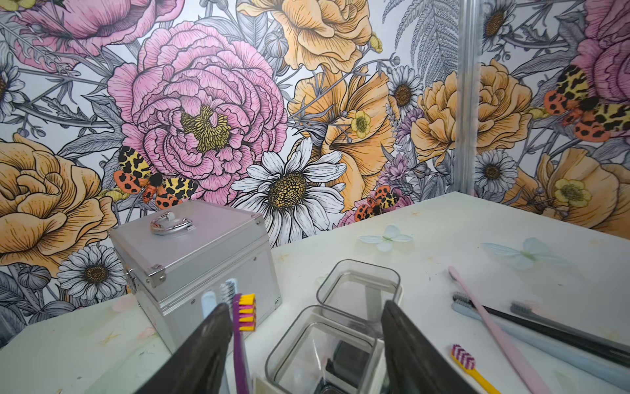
**how far away is the toothbrush holder near (375,361) from the camera in this shot**
6.8 in.

**From where this photo was taken, how far away is the spot at (447,291)?**
Depth: 14.0 in.

**camera to the purple toothbrush near (240,337) distance pls**
5.9 in or so.

